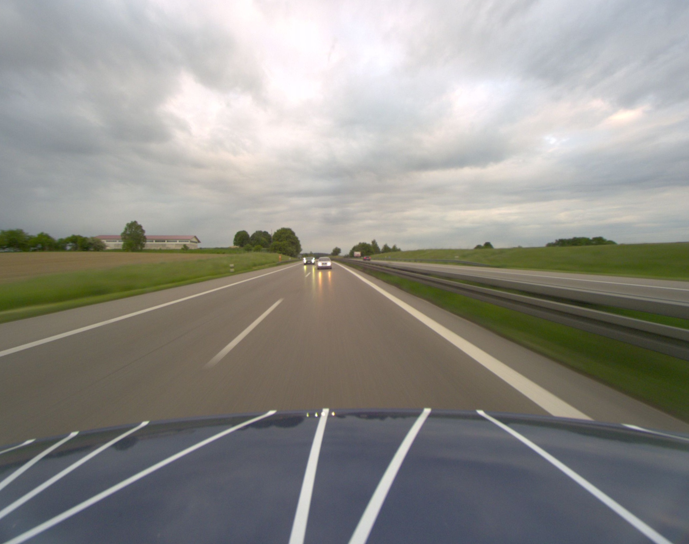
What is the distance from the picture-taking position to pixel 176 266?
28.1 meters

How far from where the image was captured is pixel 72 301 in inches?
467

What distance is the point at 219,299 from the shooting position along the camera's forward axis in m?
11.8

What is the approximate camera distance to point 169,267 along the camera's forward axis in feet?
92.4

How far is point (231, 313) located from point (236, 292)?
5367 mm

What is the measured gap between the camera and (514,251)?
1789 inches

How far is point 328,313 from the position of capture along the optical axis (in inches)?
344

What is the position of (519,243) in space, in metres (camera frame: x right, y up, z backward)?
(28.21, 4.67, -50.81)

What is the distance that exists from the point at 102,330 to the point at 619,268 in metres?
31.8

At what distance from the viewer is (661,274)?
20840mm

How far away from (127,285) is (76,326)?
10.1m

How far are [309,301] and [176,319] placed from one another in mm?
4335

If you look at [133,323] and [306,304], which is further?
[306,304]

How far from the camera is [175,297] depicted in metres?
12.8

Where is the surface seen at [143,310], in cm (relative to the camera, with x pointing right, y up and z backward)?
(-672, -129, -967)

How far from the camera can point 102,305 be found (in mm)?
10904

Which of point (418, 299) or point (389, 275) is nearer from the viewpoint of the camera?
point (418, 299)

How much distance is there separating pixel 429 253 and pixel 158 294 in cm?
6845

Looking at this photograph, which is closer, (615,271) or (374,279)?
(374,279)

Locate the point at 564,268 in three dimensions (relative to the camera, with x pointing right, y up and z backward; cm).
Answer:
(1948, 41, -2814)

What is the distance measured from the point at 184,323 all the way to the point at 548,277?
2250 centimetres

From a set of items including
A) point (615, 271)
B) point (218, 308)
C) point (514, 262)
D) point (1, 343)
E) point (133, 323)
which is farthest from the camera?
point (514, 262)

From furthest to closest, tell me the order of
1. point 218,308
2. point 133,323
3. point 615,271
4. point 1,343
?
1. point 615,271
2. point 218,308
3. point 133,323
4. point 1,343
